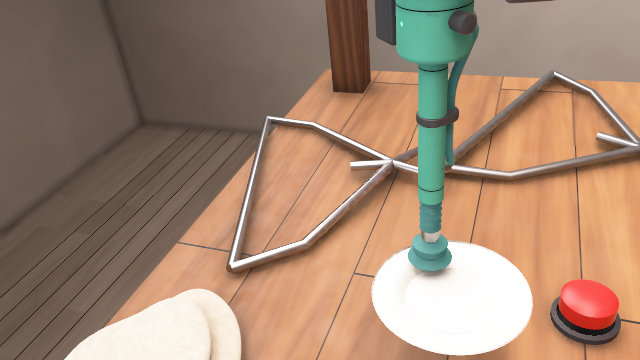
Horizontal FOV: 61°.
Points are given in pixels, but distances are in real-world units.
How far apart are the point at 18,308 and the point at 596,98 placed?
5.405 ft

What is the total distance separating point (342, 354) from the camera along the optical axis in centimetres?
44.3

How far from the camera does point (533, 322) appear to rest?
0.45 metres

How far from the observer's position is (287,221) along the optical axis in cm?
60.0

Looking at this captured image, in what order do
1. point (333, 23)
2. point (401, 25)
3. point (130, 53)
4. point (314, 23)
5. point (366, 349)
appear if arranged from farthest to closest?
point (130, 53), point (314, 23), point (333, 23), point (366, 349), point (401, 25)

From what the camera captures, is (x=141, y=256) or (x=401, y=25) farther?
(x=141, y=256)

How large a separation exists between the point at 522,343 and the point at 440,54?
257 millimetres

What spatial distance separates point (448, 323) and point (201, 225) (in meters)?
0.33

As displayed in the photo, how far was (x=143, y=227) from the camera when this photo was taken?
6.340 feet

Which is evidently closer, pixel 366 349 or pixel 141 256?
pixel 366 349

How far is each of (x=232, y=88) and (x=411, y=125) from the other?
1.71 m

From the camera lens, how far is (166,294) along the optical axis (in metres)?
0.52

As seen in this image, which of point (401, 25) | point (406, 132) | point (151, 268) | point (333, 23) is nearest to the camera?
point (401, 25)

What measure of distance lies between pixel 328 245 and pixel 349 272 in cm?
4.7

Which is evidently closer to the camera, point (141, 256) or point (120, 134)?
point (141, 256)

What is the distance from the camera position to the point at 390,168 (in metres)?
0.64

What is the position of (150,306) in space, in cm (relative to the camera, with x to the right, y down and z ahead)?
(-14.6, 10.9, 46.9)

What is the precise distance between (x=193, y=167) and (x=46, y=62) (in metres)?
0.68

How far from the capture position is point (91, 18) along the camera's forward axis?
7.505 feet

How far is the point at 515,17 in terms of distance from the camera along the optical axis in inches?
71.26

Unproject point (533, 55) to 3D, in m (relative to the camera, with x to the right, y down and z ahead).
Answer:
(0.727, -0.424, 1.857)

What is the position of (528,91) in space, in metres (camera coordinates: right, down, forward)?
(0.296, -0.126, 0.776)

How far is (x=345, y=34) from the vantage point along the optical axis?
81.7cm
